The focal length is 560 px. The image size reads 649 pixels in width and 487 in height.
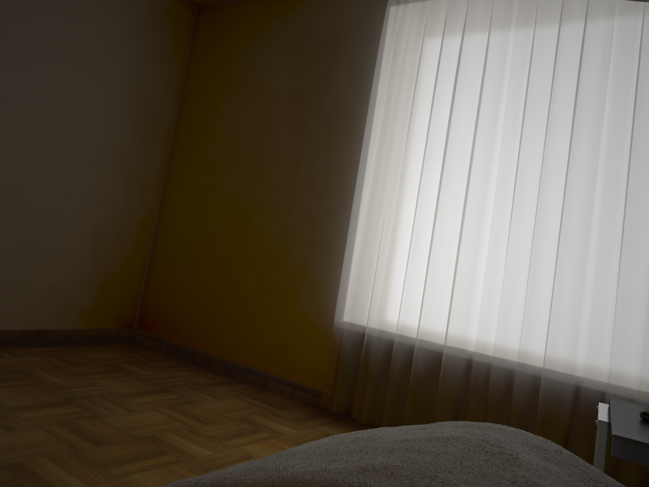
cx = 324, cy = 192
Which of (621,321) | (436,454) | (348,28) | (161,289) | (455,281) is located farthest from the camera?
(161,289)

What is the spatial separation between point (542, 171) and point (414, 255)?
27.5 inches

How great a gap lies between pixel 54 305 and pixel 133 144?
3.76 feet

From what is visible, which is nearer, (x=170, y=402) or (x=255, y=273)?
(x=170, y=402)

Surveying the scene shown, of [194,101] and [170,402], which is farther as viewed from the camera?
[194,101]

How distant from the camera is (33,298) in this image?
332 cm

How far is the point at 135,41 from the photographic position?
378 centimetres

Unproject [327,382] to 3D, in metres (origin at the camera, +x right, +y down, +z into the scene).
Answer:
(0.01, 0.96, 2.86)

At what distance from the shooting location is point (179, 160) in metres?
3.97

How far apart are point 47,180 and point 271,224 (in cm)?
136

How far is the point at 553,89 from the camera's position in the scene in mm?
2447

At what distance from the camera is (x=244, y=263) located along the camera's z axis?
3.44 meters

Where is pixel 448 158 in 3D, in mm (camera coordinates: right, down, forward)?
(593, -167, 2678)

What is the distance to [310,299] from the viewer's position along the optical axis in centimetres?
311

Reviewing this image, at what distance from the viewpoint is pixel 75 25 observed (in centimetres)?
343

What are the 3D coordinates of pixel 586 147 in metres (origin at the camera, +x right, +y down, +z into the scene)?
(1.10, -0.19, 2.34)

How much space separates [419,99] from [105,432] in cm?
204

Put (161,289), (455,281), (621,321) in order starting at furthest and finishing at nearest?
(161,289) → (455,281) → (621,321)

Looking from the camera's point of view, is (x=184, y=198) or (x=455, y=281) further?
(x=184, y=198)

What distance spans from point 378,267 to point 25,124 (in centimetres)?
217

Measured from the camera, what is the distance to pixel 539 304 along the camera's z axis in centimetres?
234

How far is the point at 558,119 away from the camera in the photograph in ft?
8.00

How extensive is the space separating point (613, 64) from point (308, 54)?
1.74m
